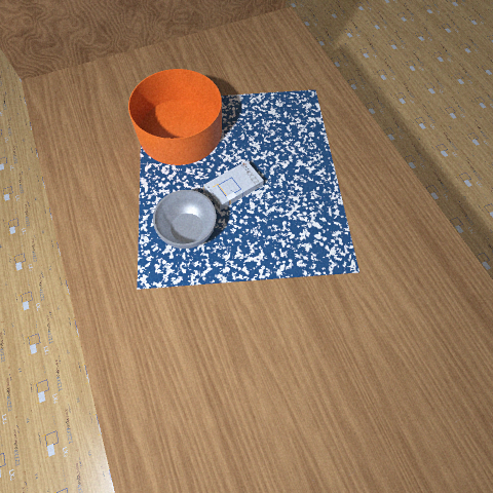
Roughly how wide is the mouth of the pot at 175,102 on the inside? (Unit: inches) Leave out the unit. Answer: 7.0
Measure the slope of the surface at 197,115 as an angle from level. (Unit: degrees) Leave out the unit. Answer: 0
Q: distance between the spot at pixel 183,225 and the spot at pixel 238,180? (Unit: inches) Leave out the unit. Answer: 5.5
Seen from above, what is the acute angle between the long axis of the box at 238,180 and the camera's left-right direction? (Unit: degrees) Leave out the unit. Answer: 35
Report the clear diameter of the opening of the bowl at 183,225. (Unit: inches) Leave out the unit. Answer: 4.1
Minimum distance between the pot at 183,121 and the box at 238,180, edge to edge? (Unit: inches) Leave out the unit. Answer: 2.5
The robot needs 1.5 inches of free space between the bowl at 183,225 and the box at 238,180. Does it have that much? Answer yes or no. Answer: no
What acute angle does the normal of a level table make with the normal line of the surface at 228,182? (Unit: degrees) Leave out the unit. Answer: 0
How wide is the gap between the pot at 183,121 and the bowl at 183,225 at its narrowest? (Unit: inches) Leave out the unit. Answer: 3.5
